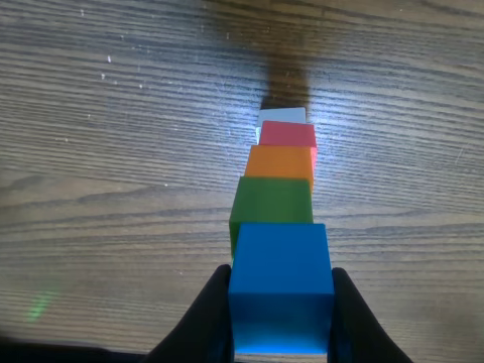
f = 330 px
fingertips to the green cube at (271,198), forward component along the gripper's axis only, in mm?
Roughly 22 mm ahead of the tips.

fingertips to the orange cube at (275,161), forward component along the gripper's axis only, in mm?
Roughly 44 mm ahead of the tips.

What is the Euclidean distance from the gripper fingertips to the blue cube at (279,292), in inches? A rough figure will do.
Looks like 1 in.

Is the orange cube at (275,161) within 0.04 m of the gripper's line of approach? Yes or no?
Yes.

